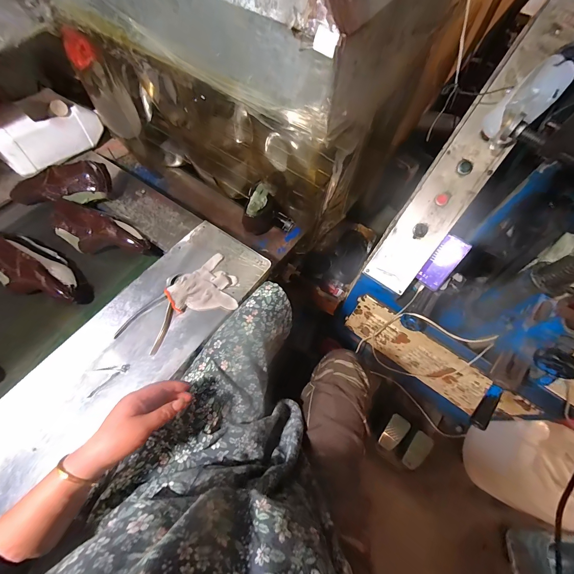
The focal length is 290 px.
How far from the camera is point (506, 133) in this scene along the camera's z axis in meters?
0.528

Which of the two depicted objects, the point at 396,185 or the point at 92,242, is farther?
the point at 396,185

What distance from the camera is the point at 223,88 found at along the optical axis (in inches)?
20.96

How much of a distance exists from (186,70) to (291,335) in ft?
3.388

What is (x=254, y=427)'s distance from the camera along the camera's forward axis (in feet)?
1.670

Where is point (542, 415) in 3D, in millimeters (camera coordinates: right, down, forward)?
(703, 355, 790)

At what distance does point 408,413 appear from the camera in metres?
1.290

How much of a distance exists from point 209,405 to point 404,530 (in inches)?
41.93

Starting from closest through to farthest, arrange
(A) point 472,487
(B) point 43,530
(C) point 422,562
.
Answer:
(B) point 43,530 < (C) point 422,562 < (A) point 472,487

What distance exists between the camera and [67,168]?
724 millimetres

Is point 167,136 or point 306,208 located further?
point 167,136

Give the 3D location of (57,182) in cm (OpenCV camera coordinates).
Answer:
(-57.5, -26.3, 71.9)

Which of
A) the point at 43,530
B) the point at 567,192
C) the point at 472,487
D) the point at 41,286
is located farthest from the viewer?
the point at 472,487

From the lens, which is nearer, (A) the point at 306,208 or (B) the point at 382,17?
(B) the point at 382,17

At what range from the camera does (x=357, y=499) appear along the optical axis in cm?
47.5

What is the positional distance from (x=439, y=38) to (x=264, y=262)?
714 millimetres

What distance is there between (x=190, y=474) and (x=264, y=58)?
638 millimetres

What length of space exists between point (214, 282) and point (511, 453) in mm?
1265

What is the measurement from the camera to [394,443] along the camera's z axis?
3.829 feet

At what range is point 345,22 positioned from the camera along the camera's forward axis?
36.3 cm

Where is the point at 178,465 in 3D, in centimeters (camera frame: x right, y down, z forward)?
(-16.7, 27.7, 44.4)

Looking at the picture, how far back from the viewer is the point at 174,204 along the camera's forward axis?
77.2 centimetres

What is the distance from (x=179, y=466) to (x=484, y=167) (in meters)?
0.908
